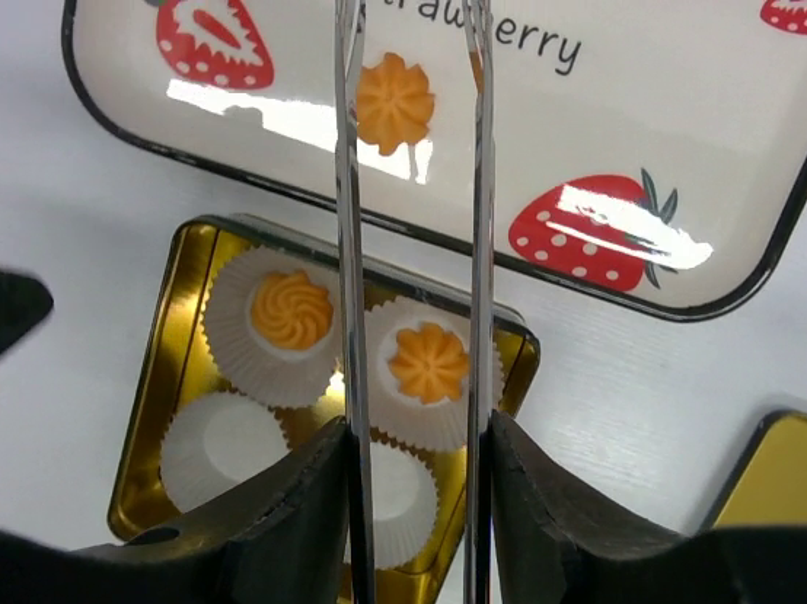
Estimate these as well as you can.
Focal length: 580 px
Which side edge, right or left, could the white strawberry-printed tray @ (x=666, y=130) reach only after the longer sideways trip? Left.
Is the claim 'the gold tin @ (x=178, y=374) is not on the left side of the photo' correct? No.
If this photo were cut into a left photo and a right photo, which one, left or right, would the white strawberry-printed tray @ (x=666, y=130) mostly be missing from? Left.
